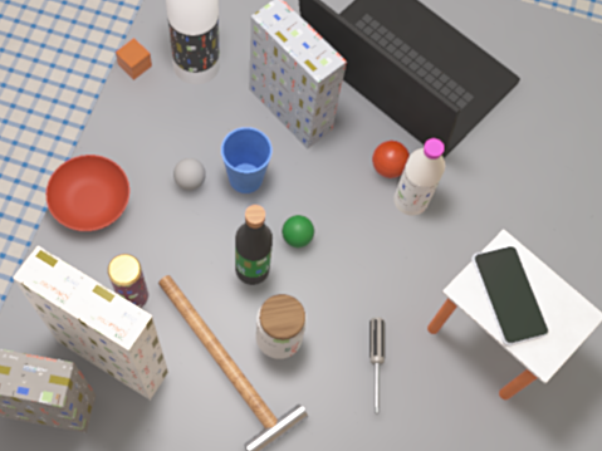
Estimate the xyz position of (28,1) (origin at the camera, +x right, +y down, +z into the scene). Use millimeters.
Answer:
(-757, -620, 2430)

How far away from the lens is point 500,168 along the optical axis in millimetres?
1620

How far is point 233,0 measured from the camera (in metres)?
1.727

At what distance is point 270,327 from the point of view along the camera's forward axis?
4.414 feet

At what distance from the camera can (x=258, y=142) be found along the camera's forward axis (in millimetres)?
1518

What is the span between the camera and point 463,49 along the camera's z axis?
1702mm

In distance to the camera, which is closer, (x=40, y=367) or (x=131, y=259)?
(x=40, y=367)

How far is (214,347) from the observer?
142.3 centimetres

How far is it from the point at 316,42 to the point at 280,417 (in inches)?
23.87

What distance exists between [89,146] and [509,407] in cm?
85.9

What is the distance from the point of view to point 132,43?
5.312 feet

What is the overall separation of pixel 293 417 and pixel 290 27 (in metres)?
0.630

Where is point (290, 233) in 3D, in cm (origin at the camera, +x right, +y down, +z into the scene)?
(-1.7, 1.3, 148.7)

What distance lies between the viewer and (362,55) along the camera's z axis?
1.507 m

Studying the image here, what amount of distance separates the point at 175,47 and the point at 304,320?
21.91 inches
